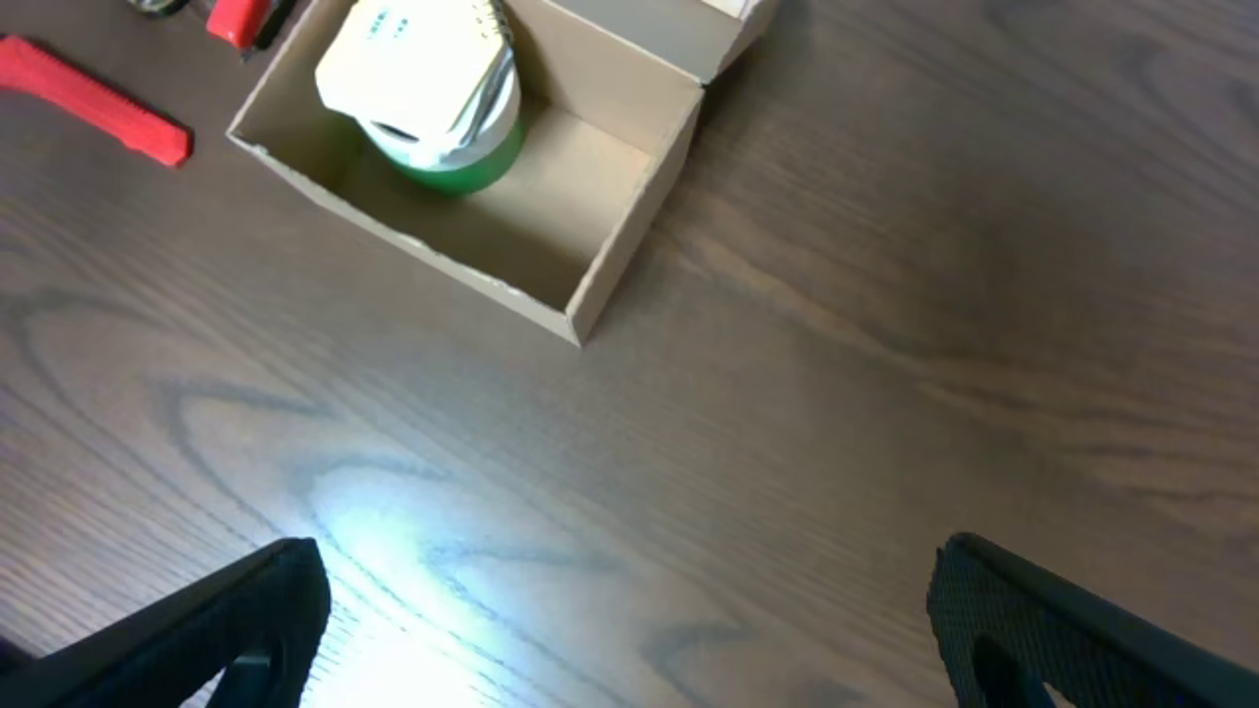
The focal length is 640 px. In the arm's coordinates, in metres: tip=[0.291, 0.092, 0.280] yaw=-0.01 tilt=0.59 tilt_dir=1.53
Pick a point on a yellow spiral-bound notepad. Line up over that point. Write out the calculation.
Yellow spiral-bound notepad: pixel (418, 50)
Spot straight below the gripper: (615, 486)
Gap right in the image: about -0.099 m
Gap up in the image: about 0.213 m
Image right, in the arm's axes = (cos(yaw), sin(yaw)) = (cos(-0.01), sin(-0.01)) = (1.000, -0.010)
Image up, in the arm's axes = (-sin(yaw), cos(yaw)) = (0.010, 1.000)
Move = gap right * image right + gap up * image up = -0.099 * (1.000, -0.010) + 0.213 * (0.010, 1.000) = (-0.097, 0.214) m
Target = tip + move = (0.291, 0.092) + (-0.097, 0.214) = (0.194, 0.306) m
Length of the move = sqrt((-0.097)^2 + 0.214^2) = 0.235 m
Lined up before the move (within 0.02 m)? 0.235 >= 0.02, so no
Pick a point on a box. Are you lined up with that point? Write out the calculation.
Box: pixel (536, 238)
Spot straight below the gripper: (615, 486)
Gap right in the image: about -0.052 m
Gap up in the image: about 0.151 m
Image right, in the arm's axes = (cos(yaw), sin(yaw)) = (cos(-0.01), sin(-0.01)) = (1.000, -0.010)
Image up, in the arm's axes = (-sin(yaw), cos(yaw)) = (0.010, 1.000)
Move = gap right * image right + gap up * image up = -0.052 * (1.000, -0.010) + 0.151 * (0.010, 1.000) = (-0.050, 0.152) m
Target = tip + move = (0.291, 0.092) + (-0.050, 0.152) = (0.241, 0.244) m
Length of the move = sqrt((-0.050)^2 + 0.152^2) = 0.160 m
Lined up (within 0.02 m)? 0.160 >= 0.02, so no
